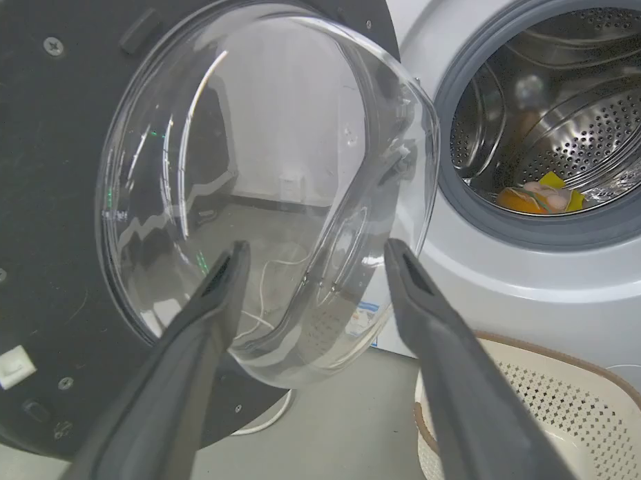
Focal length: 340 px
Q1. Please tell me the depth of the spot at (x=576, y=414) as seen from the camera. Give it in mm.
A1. 540 mm

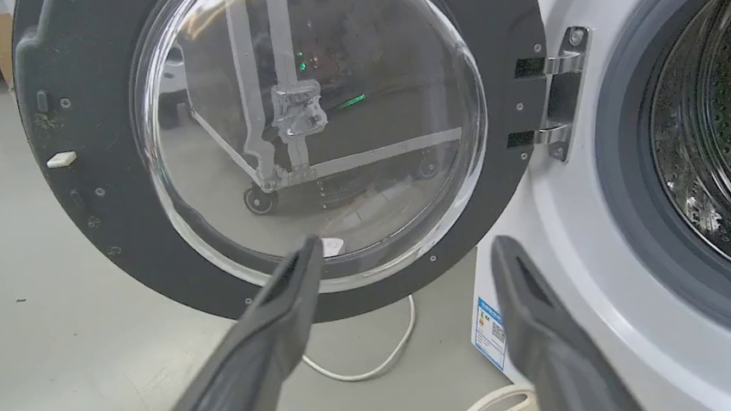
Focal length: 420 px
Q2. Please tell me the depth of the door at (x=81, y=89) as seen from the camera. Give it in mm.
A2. 335 mm

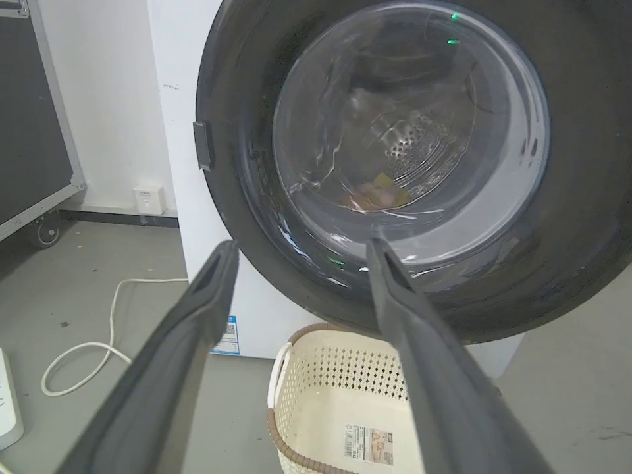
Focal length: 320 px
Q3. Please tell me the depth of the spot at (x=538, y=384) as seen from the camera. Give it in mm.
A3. 672 mm

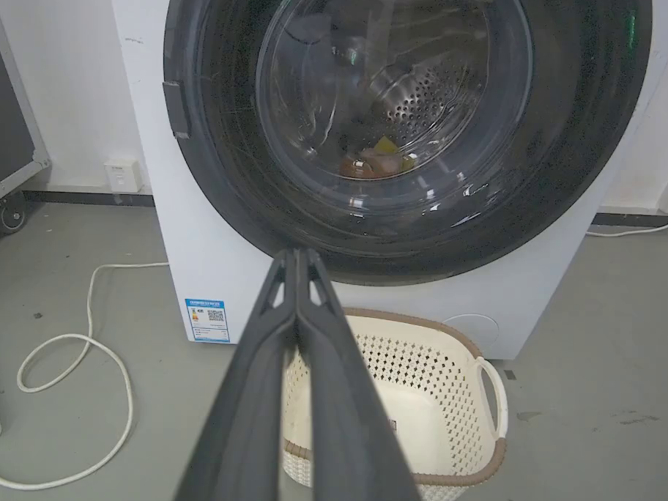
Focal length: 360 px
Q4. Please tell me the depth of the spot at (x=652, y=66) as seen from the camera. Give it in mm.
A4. 390 mm

